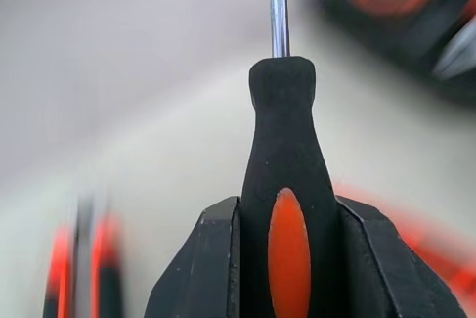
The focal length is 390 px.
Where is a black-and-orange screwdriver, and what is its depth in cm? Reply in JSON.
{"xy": [279, 249], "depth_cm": 7.6}
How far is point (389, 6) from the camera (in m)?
0.208
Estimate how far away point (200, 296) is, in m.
0.060
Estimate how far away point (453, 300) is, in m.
0.061
